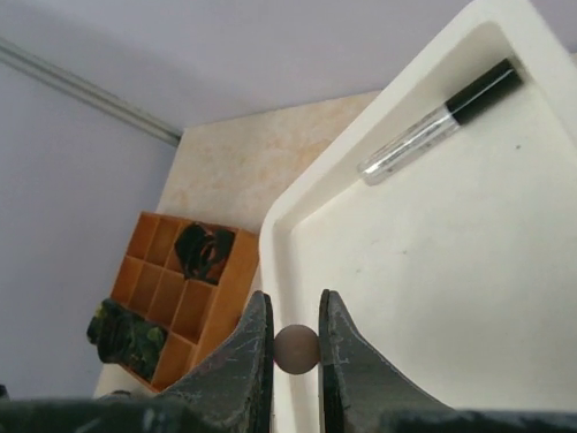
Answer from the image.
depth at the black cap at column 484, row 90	22 centimeters
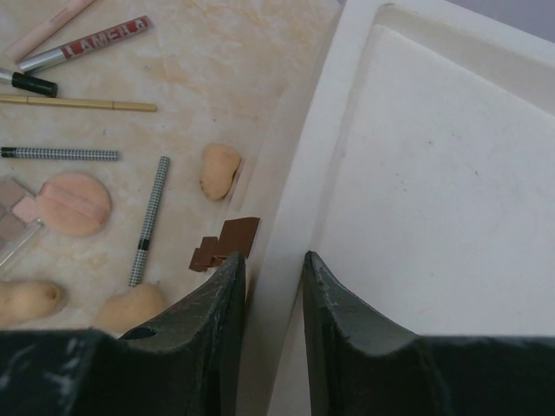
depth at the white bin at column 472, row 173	19 centimeters
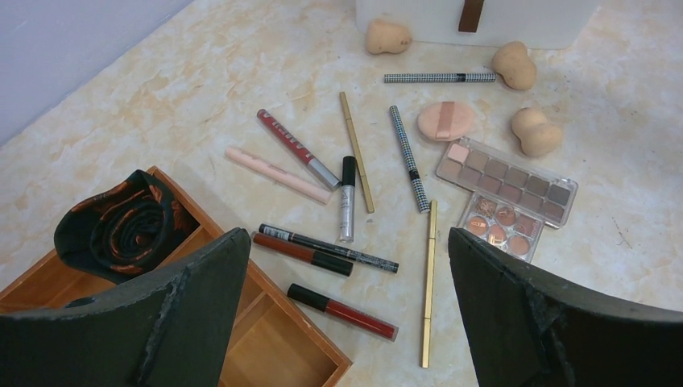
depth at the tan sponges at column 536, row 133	34 centimeters
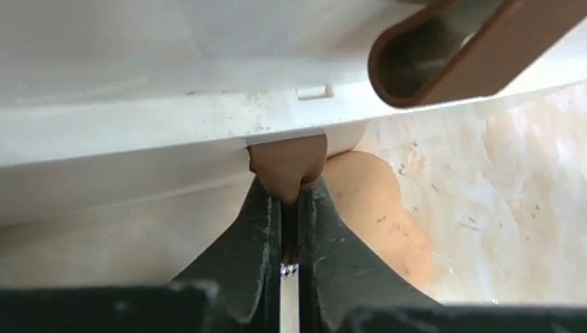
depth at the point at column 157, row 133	10 centimeters
